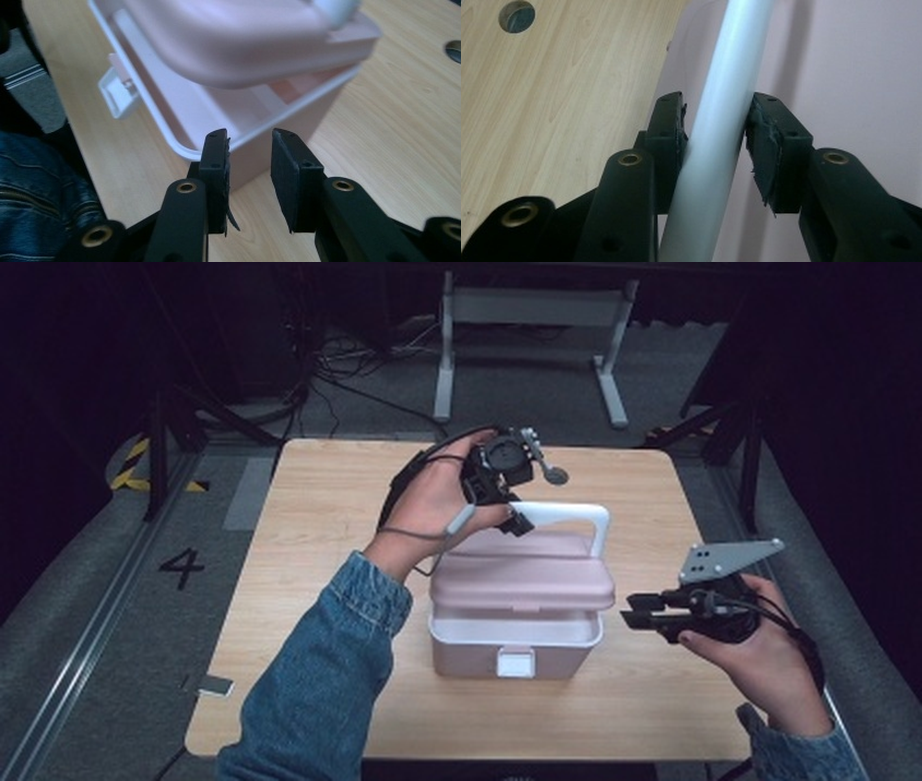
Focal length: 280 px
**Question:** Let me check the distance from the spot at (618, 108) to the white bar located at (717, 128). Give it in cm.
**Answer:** 26.7cm.

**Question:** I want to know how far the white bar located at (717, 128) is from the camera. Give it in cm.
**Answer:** 9.3cm.

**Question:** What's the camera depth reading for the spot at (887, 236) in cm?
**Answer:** 5.3cm.

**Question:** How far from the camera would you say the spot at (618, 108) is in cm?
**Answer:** 34.0cm.

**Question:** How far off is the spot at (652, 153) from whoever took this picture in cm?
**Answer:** 8.5cm.

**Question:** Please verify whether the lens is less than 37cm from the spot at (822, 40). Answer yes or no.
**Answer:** Yes.

